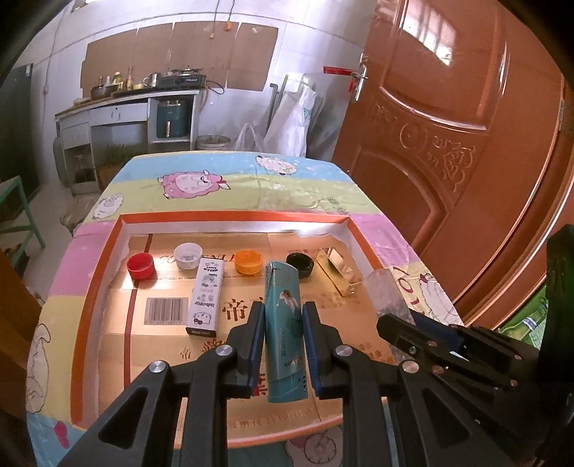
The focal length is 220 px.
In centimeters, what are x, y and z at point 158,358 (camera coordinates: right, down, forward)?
(-10.1, 8.5, 13.9)

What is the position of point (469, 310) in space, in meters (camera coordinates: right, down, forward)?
(0.511, 0.165, 0.438)

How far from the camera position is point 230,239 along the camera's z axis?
0.840ft

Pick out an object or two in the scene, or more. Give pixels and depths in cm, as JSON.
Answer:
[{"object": "glossy carved wooden door", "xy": [448, 119], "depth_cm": 40.4}, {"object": "shiny gold cardboard tray", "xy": [107, 259], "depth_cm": 17.1}]

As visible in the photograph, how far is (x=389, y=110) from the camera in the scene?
609 mm

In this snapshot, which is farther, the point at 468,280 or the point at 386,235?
the point at 468,280

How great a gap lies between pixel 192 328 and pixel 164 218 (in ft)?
0.457

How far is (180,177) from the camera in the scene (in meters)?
0.356

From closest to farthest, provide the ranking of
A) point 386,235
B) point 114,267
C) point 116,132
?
point 114,267 < point 386,235 < point 116,132

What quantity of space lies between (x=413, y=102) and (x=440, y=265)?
0.523 meters

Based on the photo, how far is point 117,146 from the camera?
1.266 m

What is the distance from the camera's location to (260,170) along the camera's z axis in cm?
42.7

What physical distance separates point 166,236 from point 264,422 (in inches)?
8.74

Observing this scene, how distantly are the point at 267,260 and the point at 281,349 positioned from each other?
146 mm

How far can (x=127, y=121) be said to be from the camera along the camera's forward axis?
1.004m

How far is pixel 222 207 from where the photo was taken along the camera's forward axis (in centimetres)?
30.8

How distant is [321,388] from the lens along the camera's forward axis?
0.217 ft

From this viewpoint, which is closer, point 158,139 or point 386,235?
point 386,235
